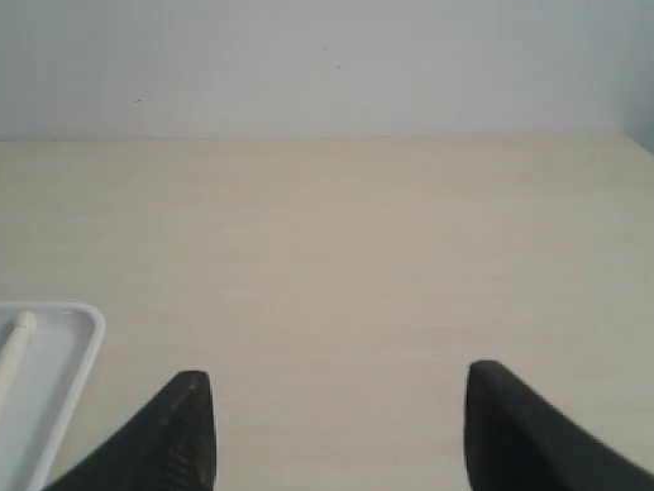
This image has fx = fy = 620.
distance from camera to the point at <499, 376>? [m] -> 0.106 meters.
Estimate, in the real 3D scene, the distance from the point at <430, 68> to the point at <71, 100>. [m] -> 0.379 meters.
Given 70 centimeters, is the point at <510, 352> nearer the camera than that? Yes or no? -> Yes.
